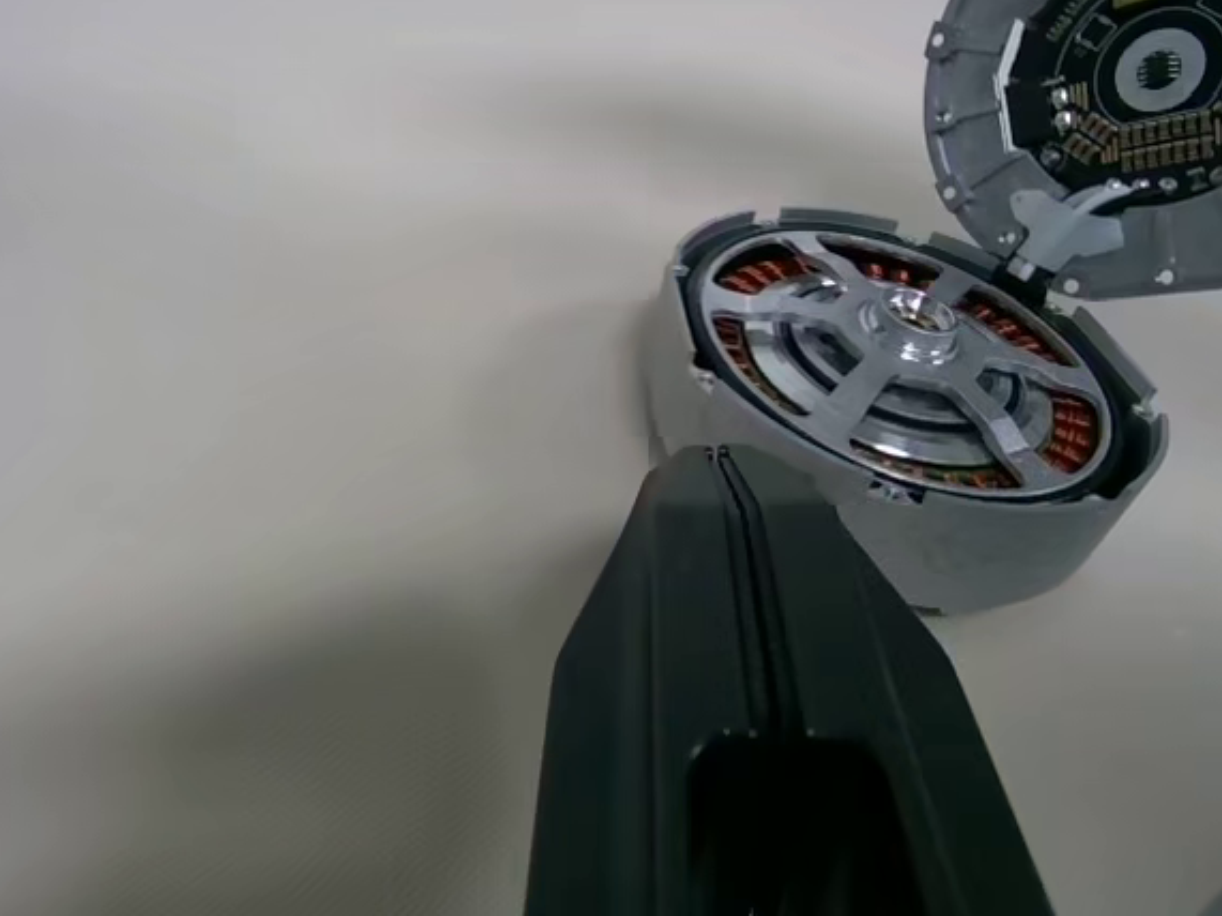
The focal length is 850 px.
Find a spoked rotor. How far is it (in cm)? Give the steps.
Pixel: (904, 347)
Opposite edges: (710, 266), (1100, 462)
Apparent span = sqrt((1100 - 710)**2 + (462 - 266)**2) = 436 px
True span ~ 7.8 cm
Distance from the camera = focal length * true span / apparent span = 850 * 7.8 / 436 = 15.2 cm
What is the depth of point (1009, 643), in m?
0.142
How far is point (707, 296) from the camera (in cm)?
15.7
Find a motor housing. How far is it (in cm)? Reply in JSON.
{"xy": [970, 531], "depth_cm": 13.0}
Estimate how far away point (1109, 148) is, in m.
0.160
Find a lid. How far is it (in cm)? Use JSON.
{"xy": [1152, 90], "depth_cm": 15.3}
